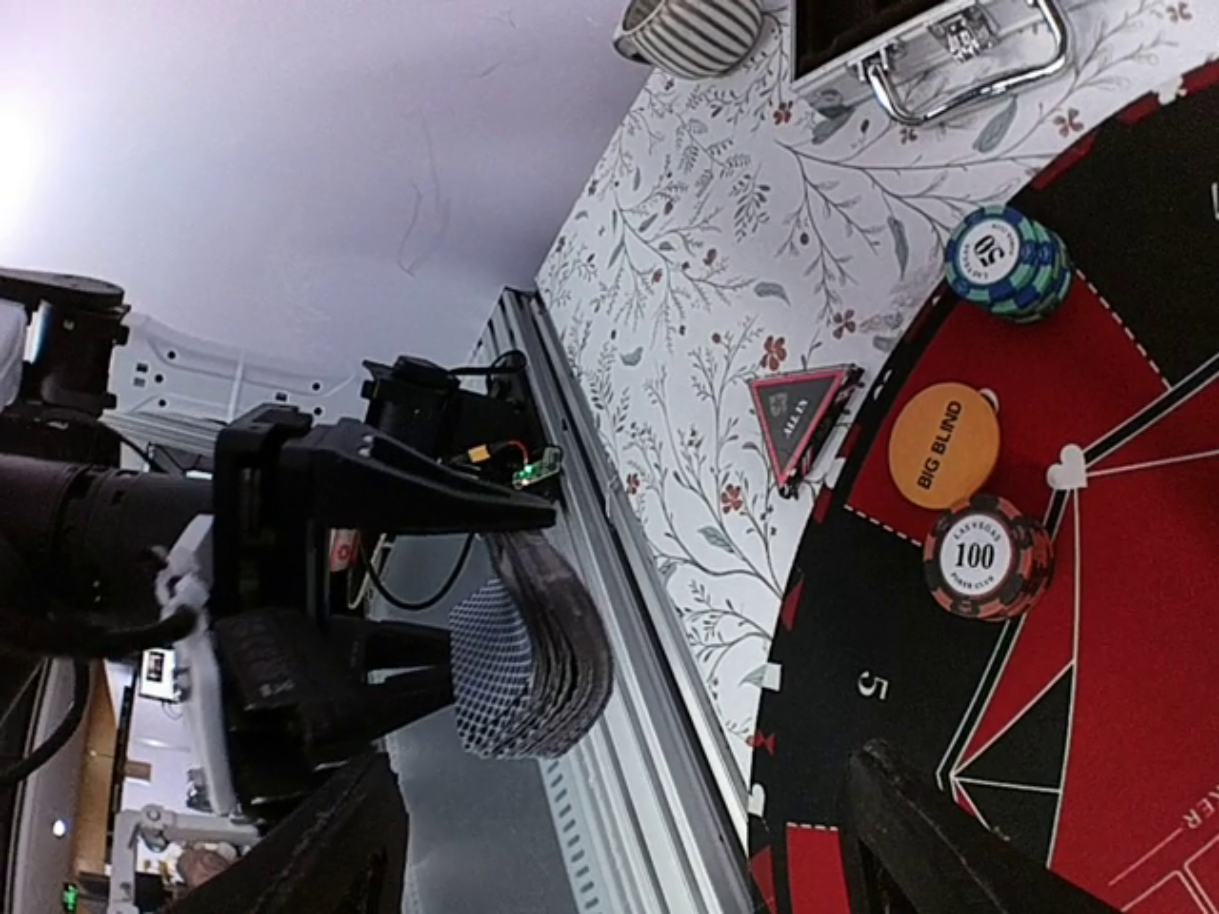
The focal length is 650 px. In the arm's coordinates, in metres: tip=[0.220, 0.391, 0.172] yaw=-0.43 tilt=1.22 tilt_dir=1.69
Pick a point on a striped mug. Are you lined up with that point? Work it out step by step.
Striped mug: at (696, 39)
Spot straight below the gripper: (1015, 731)
Offset right in the image ≈ -0.040 m
Offset up in the image ≈ 0.424 m
Image right, in the arm's axes = (cos(yaw), sin(yaw)) = (cos(-0.43), sin(-0.43)) = (0.909, -0.417)
Image up, in the arm's axes = (-sin(yaw), cos(yaw)) = (0.417, 0.909)
Move = offset right · image right + offset up · image up = -0.040 · (0.909, -0.417) + 0.424 · (0.417, 0.909) = (0.140, 0.402) m
Goal = tip + move = (0.220, 0.391) + (0.140, 0.402) = (0.360, 0.793) m
Length of the move = √(0.140² + 0.402²) = 0.426 m
Lined up (within 0.02 m)? 0.426 ≥ 0.02, so no
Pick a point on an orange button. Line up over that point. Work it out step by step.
Orange button: at (945, 433)
Spot straight below the gripper: (1015, 731)
Offset right in the image ≈ 0.000 m
Offset up in the image ≈ 0.111 m
Image right, in the arm's axes = (cos(yaw), sin(yaw)) = (cos(-0.43), sin(-0.43)) = (0.909, -0.417)
Image up, in the arm's axes = (-sin(yaw), cos(yaw)) = (0.417, 0.909)
Move = offset right · image right + offset up · image up = 0.000 · (0.909, -0.417) + 0.111 · (0.417, 0.909) = (0.046, 0.101) m
Goal = tip + move = (0.220, 0.391) + (0.046, 0.101) = (0.266, 0.492) m
Length of the move = √(0.046² + 0.101²) = 0.111 m
Lined up to begin with (within 0.02 m)? 0.111 ≥ 0.02, so no
